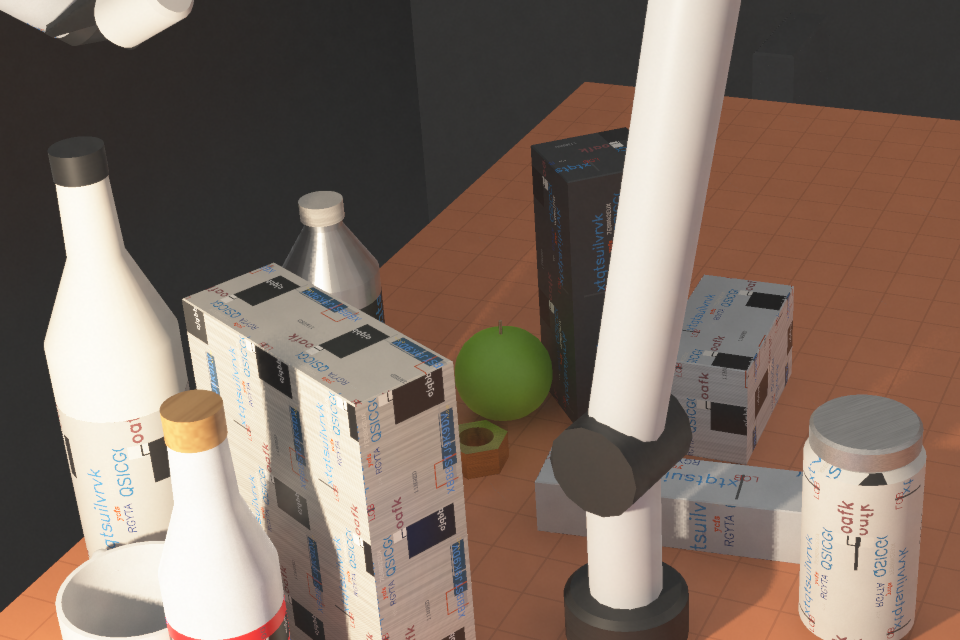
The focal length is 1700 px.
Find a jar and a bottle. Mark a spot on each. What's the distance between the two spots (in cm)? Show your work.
Jar: at (861, 519), depth: about 92.0 cm
Bottle: at (110, 361), depth: about 93.5 cm
Offset across the image: about 41.9 cm
Depth offset = 93.5 - 92.0 = 1.5 cm
Straight-line distance = sqrt(offset across the image^2 + depth offset^2) = sqrt(41.9^2 + 1.5^2) = 41.9 cm
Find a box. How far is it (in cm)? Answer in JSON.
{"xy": [341, 456], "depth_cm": 83.5}
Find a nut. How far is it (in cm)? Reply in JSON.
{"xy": [482, 449], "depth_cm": 114.2}
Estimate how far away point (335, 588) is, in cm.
89.4
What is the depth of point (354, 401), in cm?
81.0
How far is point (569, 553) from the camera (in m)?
1.067
